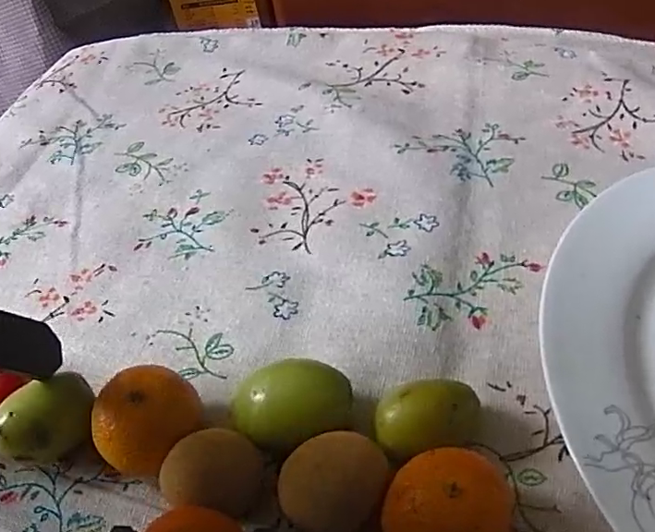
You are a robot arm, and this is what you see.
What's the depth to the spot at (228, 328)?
about 23.9 centimetres
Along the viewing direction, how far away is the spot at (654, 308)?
about 21.9 centimetres
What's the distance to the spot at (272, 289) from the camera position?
about 25.0 centimetres
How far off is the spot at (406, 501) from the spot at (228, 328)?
about 10.2 centimetres
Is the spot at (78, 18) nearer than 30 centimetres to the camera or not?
no
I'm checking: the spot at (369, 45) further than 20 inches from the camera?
no
